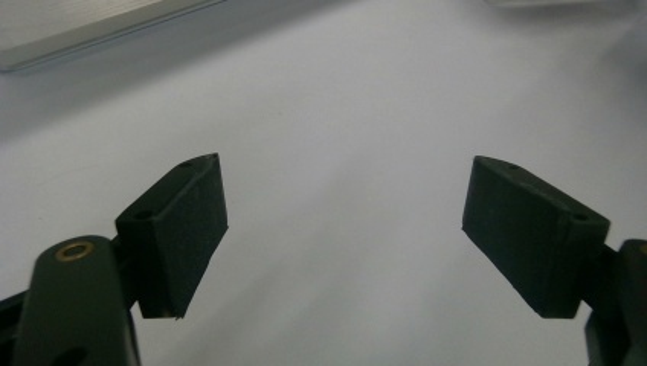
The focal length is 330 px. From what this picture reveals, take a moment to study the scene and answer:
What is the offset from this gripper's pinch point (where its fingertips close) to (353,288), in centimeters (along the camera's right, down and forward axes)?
(0.9, 5.5, 4.9)

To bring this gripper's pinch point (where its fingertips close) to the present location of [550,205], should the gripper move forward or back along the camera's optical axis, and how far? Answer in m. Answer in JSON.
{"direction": "back", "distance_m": 0.032}

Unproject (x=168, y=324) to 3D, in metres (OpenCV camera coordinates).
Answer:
(-0.065, 0.059, 0.138)

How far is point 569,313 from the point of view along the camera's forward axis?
7.8 cm

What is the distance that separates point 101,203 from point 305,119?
116 millimetres

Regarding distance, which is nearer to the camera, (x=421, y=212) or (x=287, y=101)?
(x=421, y=212)

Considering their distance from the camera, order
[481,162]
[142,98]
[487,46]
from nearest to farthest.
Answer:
[481,162]
[142,98]
[487,46]

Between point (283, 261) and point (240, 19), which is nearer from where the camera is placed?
point (283, 261)

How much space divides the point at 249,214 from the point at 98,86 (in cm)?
12.0

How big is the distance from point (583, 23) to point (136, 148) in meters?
0.396

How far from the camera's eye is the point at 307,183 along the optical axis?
0.181 meters

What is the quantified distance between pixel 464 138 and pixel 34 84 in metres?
0.257

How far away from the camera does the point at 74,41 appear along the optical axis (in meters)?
0.197

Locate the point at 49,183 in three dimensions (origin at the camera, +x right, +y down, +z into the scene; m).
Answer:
(-0.132, 0.000, 0.158)

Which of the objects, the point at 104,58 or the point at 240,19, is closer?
the point at 104,58

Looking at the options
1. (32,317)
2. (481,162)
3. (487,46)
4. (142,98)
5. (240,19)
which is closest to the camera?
(32,317)

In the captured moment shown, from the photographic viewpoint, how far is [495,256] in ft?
0.308

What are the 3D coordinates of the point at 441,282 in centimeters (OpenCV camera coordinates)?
(5.9, 5.0, 16.5)

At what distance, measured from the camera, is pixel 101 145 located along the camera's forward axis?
17.2 cm

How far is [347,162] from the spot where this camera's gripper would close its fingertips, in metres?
0.085

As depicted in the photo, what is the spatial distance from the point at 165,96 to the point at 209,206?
0.130 m

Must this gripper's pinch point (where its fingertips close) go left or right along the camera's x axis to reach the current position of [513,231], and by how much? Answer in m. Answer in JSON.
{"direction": "right", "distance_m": 0.045}

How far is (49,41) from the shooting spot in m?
0.191

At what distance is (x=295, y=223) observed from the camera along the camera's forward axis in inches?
6.64

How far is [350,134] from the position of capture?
0.202m

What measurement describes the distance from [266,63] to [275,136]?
0.197ft

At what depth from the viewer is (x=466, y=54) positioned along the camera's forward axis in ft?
0.854
